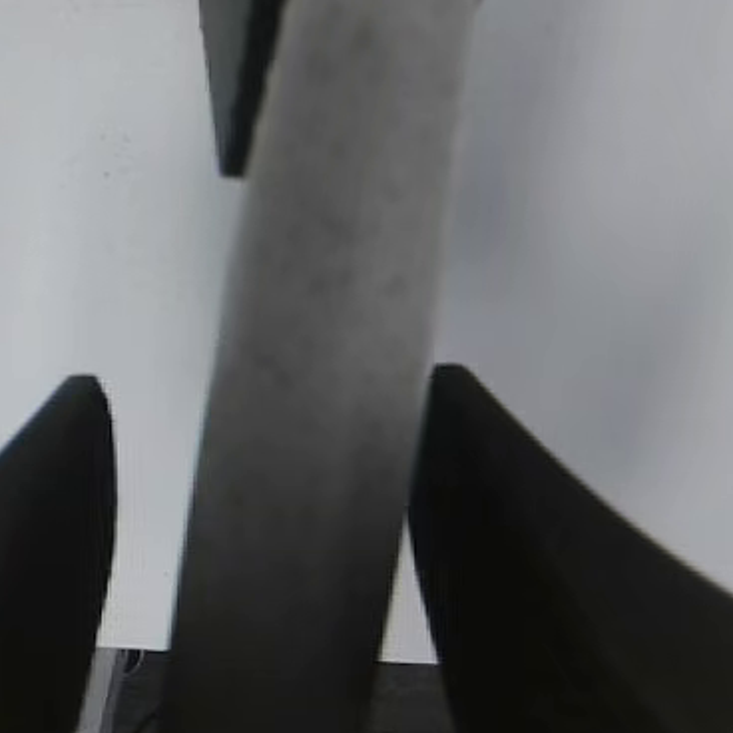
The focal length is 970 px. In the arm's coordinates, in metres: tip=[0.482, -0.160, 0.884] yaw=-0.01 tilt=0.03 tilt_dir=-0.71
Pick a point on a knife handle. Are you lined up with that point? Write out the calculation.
Knife handle: pixel (333, 263)
Where the gripper would land: (268, 451)
Error right in the image ~ 0.004 m
Error up in the image ~ 0.040 m
Image right, in the arm's axes = (cos(yaw), sin(yaw)) = (cos(-0.01), sin(-0.01)) = (1.000, -0.010)
Image up, in the arm's axes = (-sin(yaw), cos(yaw)) = (0.010, 1.000)
Move = error right * image right + error up * image up = 0.004 * (1.000, -0.010) + 0.040 * (0.010, 1.000) = (0.004, 0.040) m
New position = tip + move = (0.482, -0.160) + (0.004, 0.040) = (0.486, -0.120) m
Distance to move = sqrt(0.004**2 + 0.040**2) = 0.040 m
Lined up (within 0.02 m)? 0.040 >= 0.02, so no
